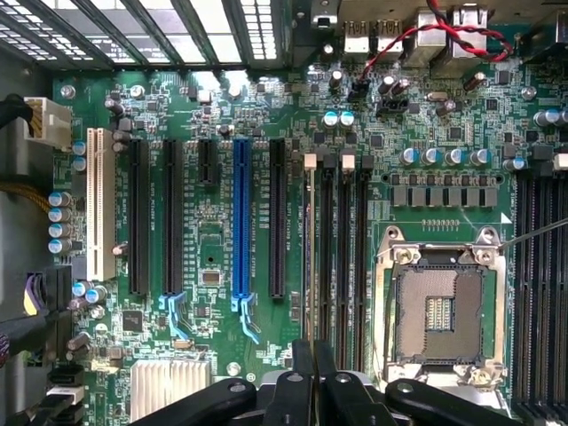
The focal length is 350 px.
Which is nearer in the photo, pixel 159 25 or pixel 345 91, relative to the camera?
pixel 159 25

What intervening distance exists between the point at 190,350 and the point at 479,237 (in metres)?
0.186

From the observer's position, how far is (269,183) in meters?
0.208

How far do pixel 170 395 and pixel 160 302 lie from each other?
0.058 metres

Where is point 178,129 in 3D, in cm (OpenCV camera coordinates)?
(-6.3, -5.3, 20.9)

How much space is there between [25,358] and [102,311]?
1.72 inches

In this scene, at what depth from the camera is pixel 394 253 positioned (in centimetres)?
20.3

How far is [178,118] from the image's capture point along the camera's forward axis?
209 mm

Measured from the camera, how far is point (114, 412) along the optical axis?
0.213 m

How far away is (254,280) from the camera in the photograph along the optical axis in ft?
0.688

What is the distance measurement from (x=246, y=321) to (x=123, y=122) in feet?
0.451

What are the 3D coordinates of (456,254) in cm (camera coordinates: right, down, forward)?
(10.3, 2.2, 20.6)

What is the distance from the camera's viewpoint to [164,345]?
0.694ft

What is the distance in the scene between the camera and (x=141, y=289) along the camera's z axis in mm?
203

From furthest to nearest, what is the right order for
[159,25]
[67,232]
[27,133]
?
[67,232] > [27,133] > [159,25]

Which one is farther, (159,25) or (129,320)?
(129,320)

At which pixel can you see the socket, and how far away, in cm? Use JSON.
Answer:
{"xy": [439, 311], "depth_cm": 20.6}

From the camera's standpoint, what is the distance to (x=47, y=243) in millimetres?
210
